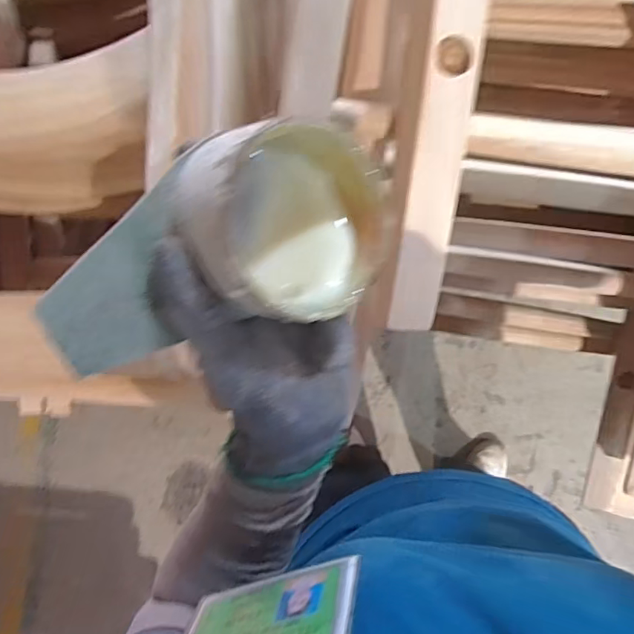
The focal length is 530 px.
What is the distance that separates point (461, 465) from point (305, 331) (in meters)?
1.131

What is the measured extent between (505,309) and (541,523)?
261 millimetres

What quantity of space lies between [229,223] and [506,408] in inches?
48.93

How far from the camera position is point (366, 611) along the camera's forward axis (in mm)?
235

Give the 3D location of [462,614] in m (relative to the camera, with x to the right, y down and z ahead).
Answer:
(0.068, 0.139, 0.237)

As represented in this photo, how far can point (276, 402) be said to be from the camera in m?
0.243

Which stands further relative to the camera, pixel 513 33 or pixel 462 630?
pixel 513 33

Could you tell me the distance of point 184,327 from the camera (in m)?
0.225

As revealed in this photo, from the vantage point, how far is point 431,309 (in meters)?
0.336

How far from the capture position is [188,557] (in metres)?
0.329

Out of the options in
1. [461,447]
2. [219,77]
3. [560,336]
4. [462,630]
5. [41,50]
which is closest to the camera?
[462,630]

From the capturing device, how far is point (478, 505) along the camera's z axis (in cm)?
39.2

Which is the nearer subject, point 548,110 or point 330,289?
point 330,289

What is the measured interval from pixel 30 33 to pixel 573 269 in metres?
0.887

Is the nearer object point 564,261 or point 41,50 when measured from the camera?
point 564,261

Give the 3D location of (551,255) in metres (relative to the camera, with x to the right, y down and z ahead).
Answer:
(0.209, -0.053, 0.479)

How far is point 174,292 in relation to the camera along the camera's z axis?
21.9 centimetres

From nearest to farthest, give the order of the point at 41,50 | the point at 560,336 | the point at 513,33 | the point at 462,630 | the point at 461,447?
the point at 462,630, the point at 513,33, the point at 560,336, the point at 41,50, the point at 461,447

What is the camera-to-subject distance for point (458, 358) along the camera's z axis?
1.318 metres

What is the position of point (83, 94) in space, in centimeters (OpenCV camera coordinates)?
(-22.2, -20.8, 52.1)

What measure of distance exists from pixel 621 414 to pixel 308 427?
0.450m

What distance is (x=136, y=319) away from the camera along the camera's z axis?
9.00 inches

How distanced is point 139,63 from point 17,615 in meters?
1.486
